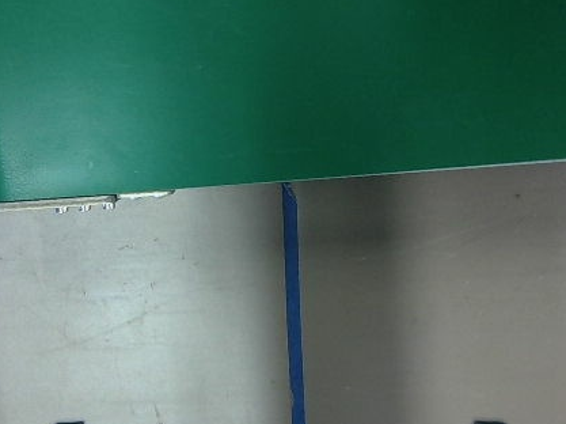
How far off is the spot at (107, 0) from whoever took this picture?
The camera is 35.1 centimetres from the spot at (107, 0).
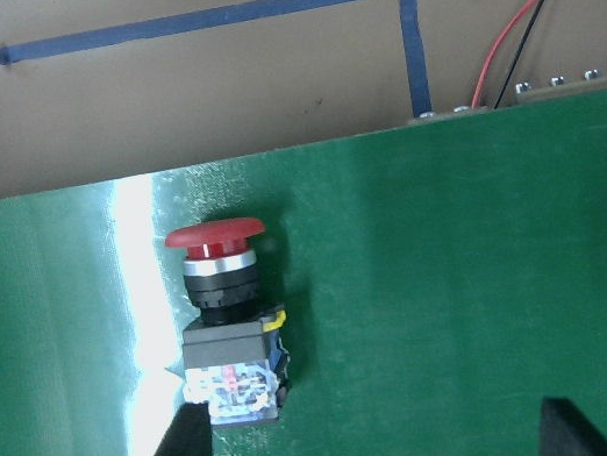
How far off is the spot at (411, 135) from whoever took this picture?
The camera is 22.5 centimetres from the spot at (411, 135).
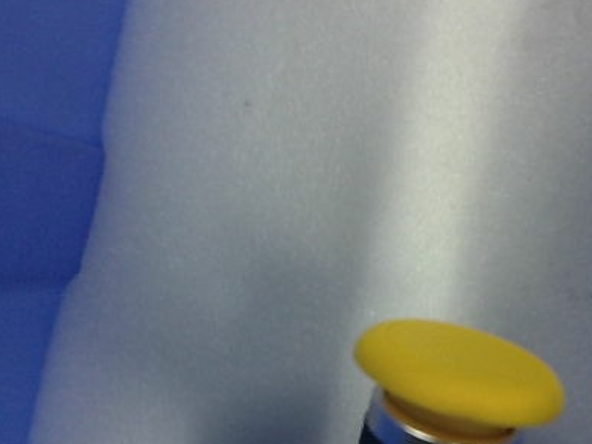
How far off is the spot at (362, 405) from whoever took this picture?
The camera is 17.4 centimetres from the spot at (362, 405).
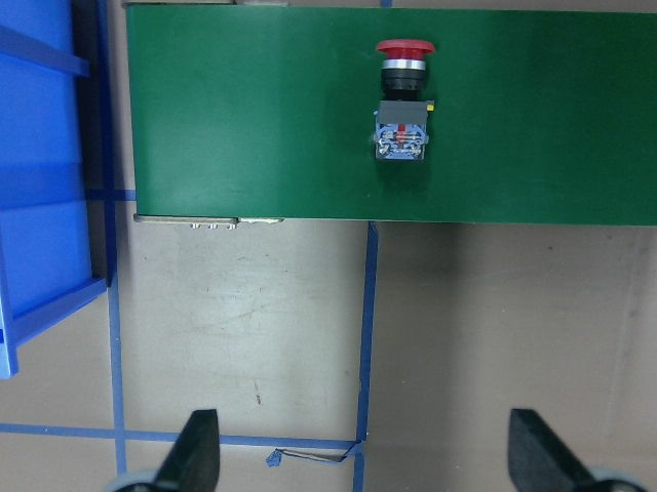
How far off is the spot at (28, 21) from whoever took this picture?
The camera is 33.5 centimetres from the spot at (28, 21).
